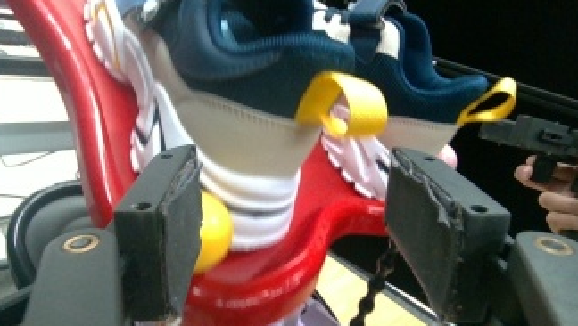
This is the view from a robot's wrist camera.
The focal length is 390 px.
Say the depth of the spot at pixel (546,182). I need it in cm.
37.1 centimeters.
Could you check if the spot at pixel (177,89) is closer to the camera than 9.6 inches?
Yes.
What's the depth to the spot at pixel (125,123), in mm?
200 millimeters.
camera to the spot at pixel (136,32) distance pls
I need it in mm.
198 millimeters.
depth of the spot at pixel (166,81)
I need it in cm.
17.5 centimeters.
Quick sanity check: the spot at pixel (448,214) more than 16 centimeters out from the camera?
No.
